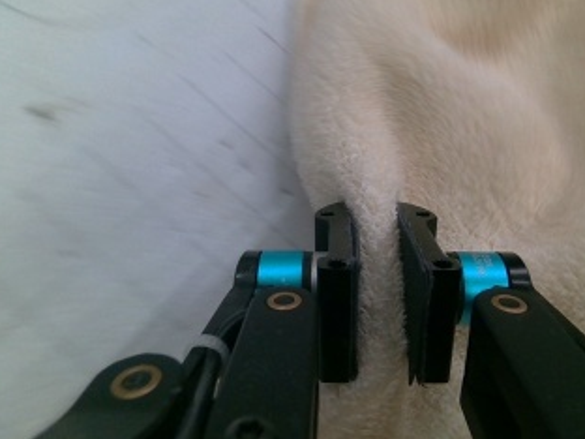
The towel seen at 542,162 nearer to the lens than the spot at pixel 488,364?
no
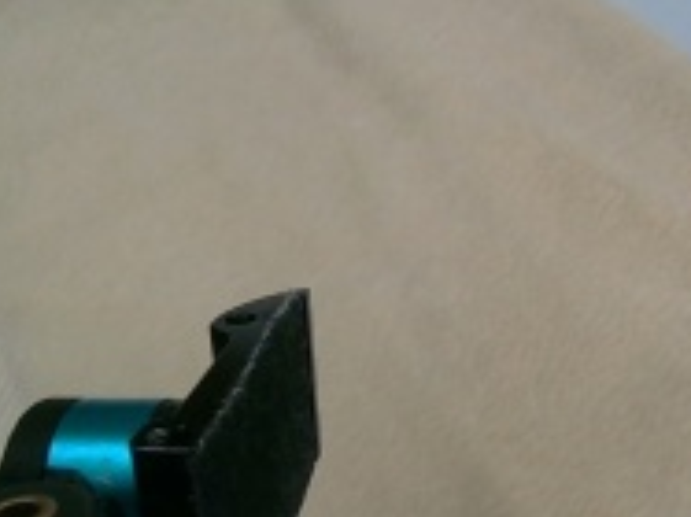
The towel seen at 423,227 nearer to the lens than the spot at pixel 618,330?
no
